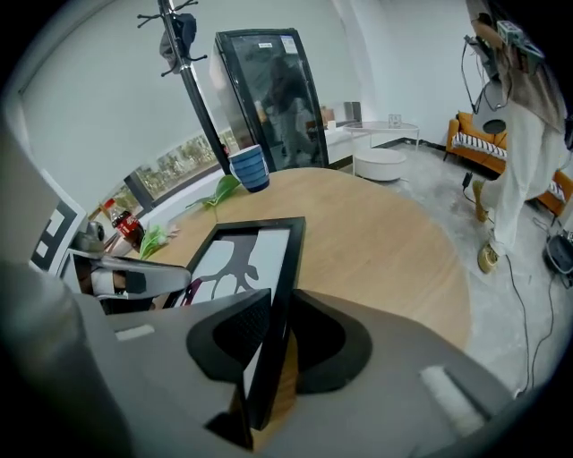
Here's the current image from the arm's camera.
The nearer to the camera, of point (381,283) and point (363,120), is point (381,283).
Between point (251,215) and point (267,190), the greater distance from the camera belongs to point (267,190).
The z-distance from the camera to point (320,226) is 16.4 cm.
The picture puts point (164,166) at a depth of 83.9 cm.
